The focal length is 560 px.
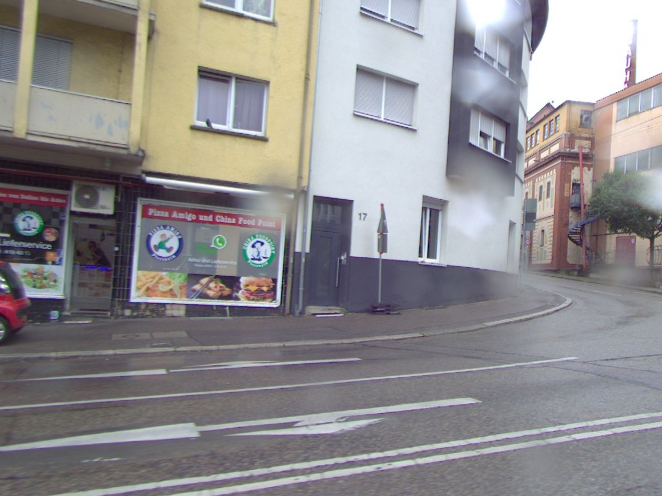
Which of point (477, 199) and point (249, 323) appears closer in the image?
point (249, 323)

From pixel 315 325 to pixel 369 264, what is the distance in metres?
3.92

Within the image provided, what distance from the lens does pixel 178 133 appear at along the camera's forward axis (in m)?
14.0

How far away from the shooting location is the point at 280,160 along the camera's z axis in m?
14.8

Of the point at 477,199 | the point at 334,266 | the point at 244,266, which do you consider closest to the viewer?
the point at 244,266

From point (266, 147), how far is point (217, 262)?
3.09 m

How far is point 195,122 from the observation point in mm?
14124

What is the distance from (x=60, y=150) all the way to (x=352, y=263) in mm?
7551

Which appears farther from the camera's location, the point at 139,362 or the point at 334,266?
the point at 334,266

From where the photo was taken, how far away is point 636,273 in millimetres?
38018

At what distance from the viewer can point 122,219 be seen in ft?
45.8

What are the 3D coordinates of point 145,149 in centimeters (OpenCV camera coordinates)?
(-430, -221, 1378)

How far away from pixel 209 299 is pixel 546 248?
47.7 m

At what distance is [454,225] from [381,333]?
23.2 feet

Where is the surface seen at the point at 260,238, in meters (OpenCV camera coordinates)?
(-1.84, -0.25, 15.11)

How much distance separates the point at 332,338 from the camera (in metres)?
11.8

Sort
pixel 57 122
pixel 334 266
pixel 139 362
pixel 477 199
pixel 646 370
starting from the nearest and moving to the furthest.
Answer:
pixel 646 370 < pixel 57 122 < pixel 139 362 < pixel 334 266 < pixel 477 199

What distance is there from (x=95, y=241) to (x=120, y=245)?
5446 mm

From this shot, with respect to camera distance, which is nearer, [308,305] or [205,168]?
[205,168]

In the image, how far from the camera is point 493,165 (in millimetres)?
19431

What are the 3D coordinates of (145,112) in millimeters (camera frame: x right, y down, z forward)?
(-4305, -3057, 13807)

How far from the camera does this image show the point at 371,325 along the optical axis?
516 inches

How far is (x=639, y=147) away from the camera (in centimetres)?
4737
